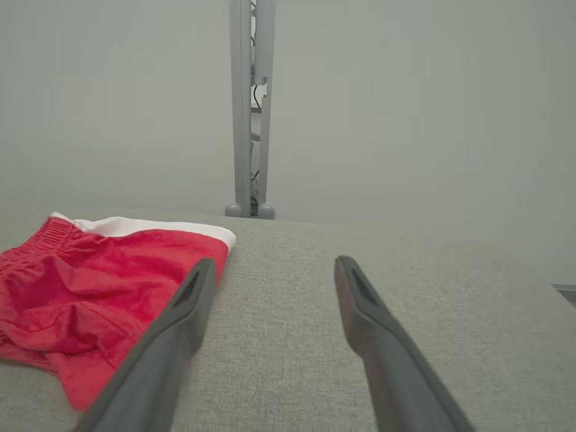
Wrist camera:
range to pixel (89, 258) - 228 mm.
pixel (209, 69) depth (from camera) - 528 mm.
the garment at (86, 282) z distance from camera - 190 mm.
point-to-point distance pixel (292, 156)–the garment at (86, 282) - 482 mm.
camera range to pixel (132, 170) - 616 mm.
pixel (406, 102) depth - 556 mm.
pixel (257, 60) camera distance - 530 mm.
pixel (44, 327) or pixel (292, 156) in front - Pixel (44, 327).
